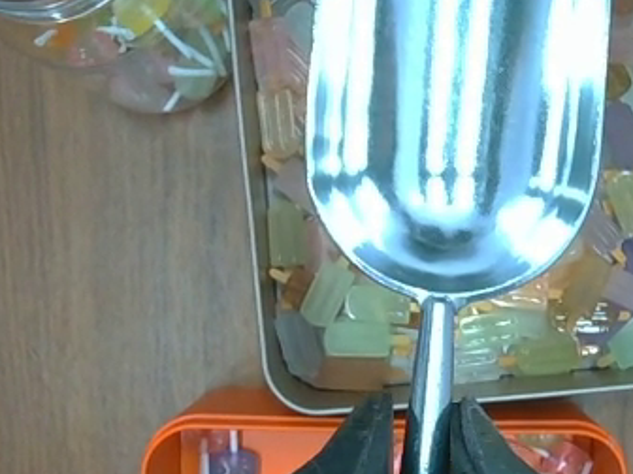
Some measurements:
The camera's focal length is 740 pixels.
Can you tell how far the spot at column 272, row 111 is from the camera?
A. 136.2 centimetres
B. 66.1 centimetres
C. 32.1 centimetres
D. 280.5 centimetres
C
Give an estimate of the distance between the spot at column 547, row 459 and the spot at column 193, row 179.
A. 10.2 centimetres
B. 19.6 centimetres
B
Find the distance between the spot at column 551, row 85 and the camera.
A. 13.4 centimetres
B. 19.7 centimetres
A
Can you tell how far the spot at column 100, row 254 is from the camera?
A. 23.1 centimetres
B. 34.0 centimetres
B
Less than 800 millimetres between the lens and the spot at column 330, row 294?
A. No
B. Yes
B
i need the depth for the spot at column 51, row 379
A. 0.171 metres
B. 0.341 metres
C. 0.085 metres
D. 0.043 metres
B
